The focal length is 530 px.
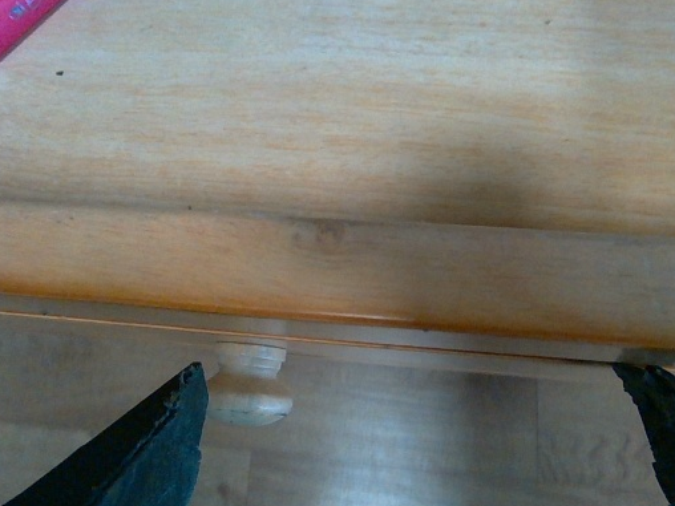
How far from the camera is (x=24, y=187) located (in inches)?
7.19

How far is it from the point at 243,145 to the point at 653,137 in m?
0.131

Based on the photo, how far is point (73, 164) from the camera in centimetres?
18.3

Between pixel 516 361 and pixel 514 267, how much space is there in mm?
26

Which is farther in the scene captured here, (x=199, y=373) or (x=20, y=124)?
(x=20, y=124)

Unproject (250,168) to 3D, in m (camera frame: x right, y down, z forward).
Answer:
(-0.028, -0.028, 0.173)

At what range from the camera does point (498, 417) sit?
0.429 m

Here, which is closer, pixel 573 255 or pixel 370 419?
pixel 573 255

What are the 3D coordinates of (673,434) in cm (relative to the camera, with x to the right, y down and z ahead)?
(5.4, 2.9, 8.1)

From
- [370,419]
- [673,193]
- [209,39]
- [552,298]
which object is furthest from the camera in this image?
[370,419]

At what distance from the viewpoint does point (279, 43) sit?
0.186 metres

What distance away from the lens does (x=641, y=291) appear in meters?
0.079

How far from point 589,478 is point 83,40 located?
0.440 m

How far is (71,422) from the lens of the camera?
0.495 metres

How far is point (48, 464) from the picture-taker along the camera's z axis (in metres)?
0.488

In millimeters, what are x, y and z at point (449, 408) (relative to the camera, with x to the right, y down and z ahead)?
(94, 131, 438)

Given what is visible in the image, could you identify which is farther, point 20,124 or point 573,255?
point 20,124

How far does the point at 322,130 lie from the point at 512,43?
0.233 ft

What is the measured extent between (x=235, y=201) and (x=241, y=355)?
0.232ft

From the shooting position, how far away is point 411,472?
0.430m

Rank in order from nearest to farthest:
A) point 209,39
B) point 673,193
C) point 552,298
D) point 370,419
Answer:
point 552,298
point 673,193
point 209,39
point 370,419

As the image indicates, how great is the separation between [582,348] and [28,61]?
0.212 m

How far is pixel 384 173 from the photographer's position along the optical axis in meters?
0.166
